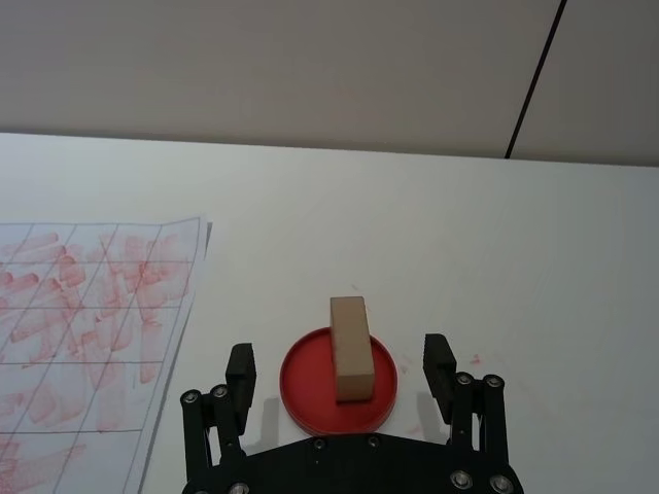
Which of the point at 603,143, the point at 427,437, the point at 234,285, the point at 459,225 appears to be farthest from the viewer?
the point at 603,143

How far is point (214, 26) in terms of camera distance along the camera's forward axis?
32.4 centimetres

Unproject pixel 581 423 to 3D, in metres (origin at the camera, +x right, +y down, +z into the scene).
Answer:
(0.140, 0.098, 0.223)

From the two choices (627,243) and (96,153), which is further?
(96,153)

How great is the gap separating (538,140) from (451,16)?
142 mm

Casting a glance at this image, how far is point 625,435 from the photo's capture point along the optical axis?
219mm

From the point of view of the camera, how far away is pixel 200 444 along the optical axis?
13.3cm

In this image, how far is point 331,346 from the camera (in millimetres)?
240

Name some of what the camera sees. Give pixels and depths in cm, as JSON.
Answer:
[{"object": "stamp", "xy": [351, 351], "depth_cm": 20.9}]

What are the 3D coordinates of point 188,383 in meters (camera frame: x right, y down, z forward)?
(-0.082, 0.080, 0.237)

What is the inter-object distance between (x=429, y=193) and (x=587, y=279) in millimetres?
134

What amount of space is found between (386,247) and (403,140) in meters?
0.129

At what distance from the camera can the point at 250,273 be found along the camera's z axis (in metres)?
0.295

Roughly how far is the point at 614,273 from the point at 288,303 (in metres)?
0.237

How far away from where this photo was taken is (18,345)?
24.8cm

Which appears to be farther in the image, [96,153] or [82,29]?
[96,153]

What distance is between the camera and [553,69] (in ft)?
1.053

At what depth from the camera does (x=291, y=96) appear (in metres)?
0.363
